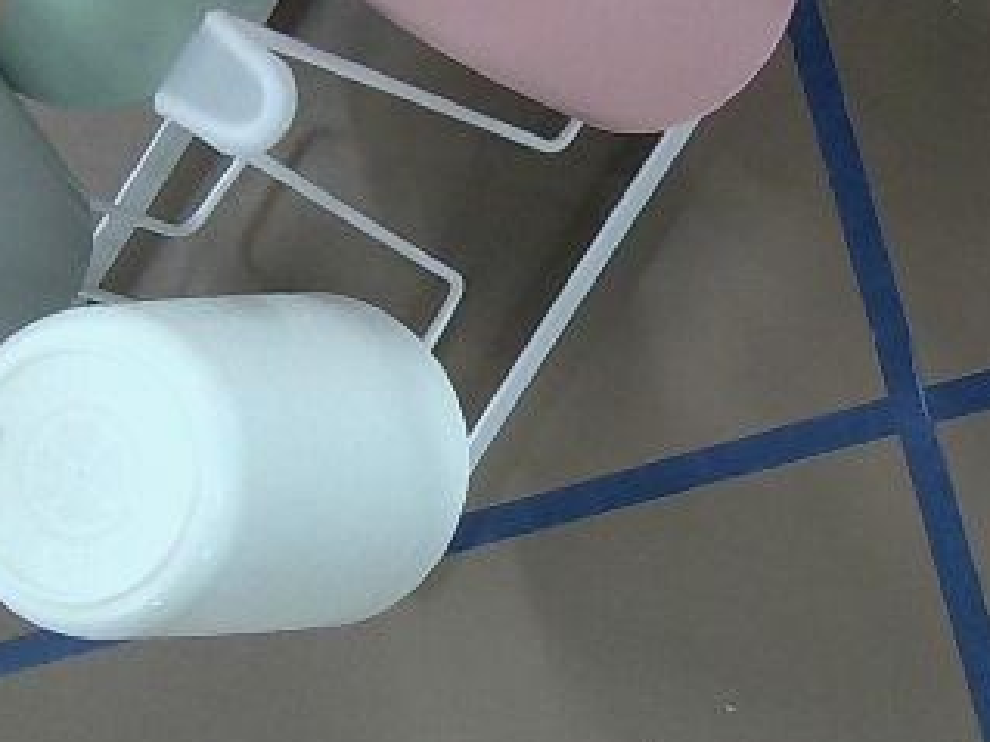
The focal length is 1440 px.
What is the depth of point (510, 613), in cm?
40.0
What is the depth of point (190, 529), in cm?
24.2
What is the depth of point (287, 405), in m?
0.260
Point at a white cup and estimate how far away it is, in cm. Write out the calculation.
Location: (187, 467)
Edge pixels: (197, 298), (214, 630)
Span in the image = sqrt((214 - 197)**2 + (630 - 298)**2) = 332 px
True span ~ 6.0 cm
Depth = focal length * true span / span in the image = 1440 * 6.0 / 332 = 26.0 cm
